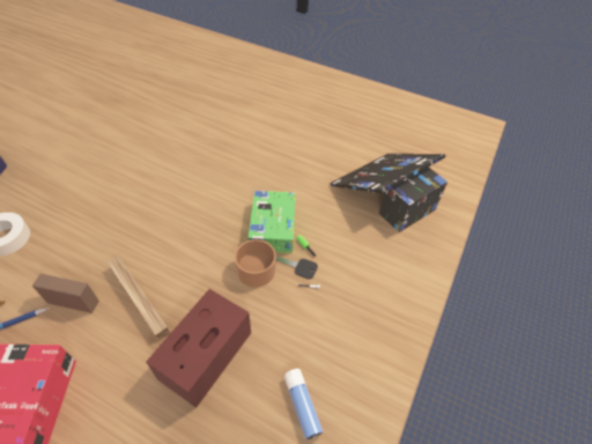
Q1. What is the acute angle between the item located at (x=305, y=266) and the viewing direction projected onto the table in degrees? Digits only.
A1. 69

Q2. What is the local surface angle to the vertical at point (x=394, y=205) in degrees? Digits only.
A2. 0

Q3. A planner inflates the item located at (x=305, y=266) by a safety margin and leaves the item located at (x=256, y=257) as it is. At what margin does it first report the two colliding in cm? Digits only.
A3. 0.6

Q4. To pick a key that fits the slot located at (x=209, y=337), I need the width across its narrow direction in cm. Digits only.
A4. 1.1

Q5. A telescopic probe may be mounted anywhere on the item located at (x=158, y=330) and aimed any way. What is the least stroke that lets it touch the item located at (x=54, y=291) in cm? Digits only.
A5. 3.0

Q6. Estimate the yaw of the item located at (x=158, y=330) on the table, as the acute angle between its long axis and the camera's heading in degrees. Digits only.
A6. 42

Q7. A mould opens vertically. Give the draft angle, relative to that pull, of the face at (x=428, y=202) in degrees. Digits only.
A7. 0

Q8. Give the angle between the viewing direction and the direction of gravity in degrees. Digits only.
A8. 39

